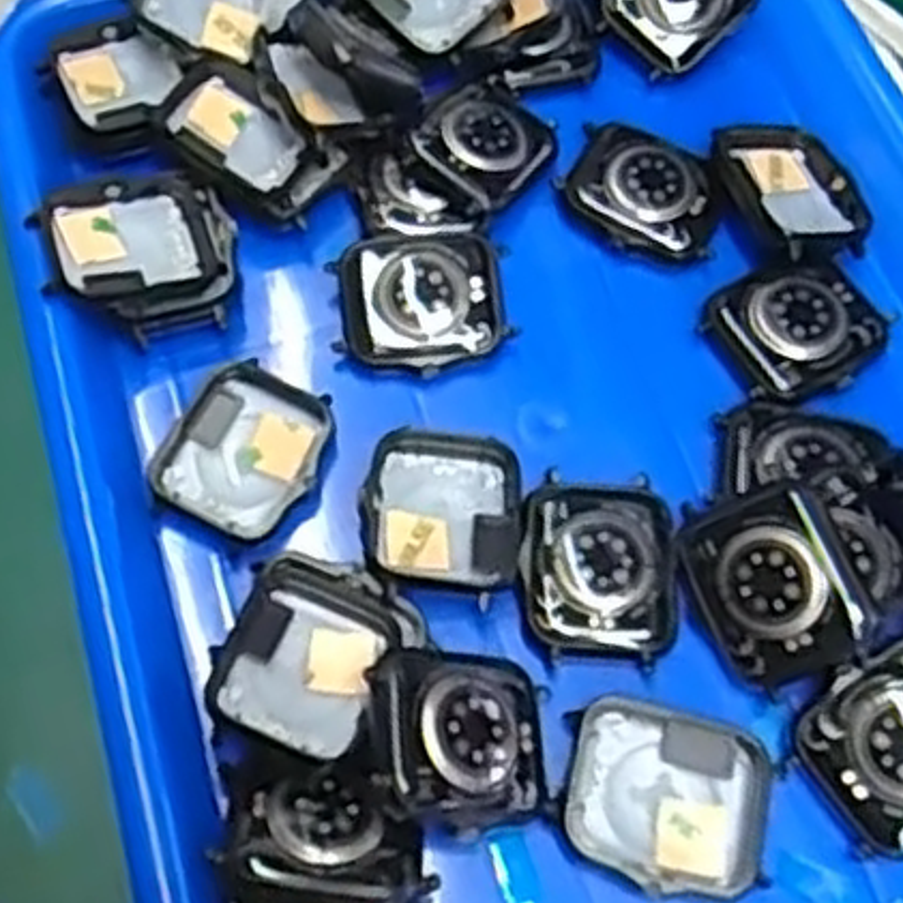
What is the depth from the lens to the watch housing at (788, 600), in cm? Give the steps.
Edge pixels: (733, 498), (822, 678)
Real span across the line of sight: about 4.8 cm
Span in the image = sqrt((822 - 733)^2 + (678 - 498)^2) = 201 px
Focal length: about 1360 px
Distance = focal length * real span / span in the image = 1360 * 4.8 / 201 = 32.5 cm
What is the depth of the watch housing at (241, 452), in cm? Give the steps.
Edge pixels: (281, 379), (205, 527)
Real span across the line of sight: about 4.3 cm
Span in the image = sqrt((281 - 205)^2 + (527 - 379)^2) = 166 px
Distance = focal length * real span / span in the image = 1360 * 4.3 / 166 = 35.2 cm
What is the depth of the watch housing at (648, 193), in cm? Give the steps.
Edge pixels: (574, 161), (714, 231)
Real span across the line of sight: about 4.4 cm
Span in the image = sqrt((714 - 574)^2 + (231 - 161)^2) = 157 px
Distance = focal length * real span / span in the image = 1360 * 4.4 / 157 = 38.1 cm
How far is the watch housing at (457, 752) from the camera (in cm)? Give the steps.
Edge pixels: (457, 654), (457, 832)
Real span across the line of sight: about 4.0 cm
Span in the image = 832 - 654 = 178 px
Distance = focal length * real span / span in the image = 1360 * 4.0 / 178 = 30.6 cm
